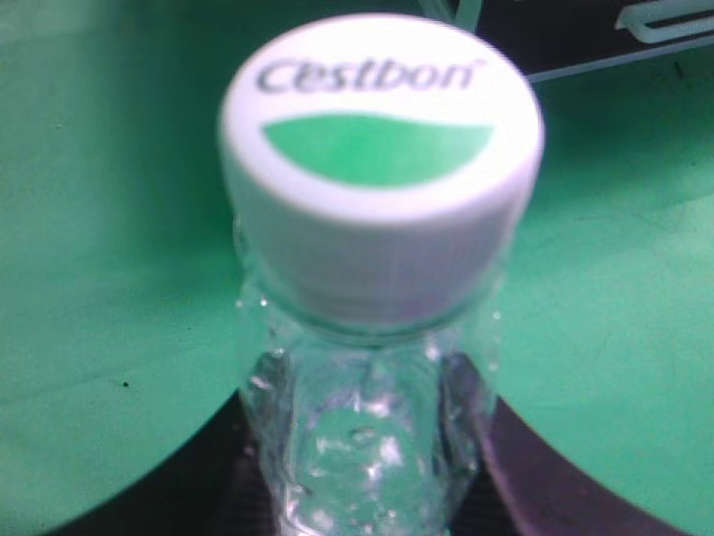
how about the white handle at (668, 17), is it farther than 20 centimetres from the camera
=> yes
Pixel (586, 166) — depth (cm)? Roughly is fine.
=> 45 centimetres
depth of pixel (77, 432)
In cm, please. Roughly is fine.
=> 34 centimetres
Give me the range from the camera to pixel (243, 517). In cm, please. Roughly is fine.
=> 6 centimetres
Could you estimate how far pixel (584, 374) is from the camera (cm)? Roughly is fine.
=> 37 centimetres
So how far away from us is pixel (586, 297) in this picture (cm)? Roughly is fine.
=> 39 centimetres
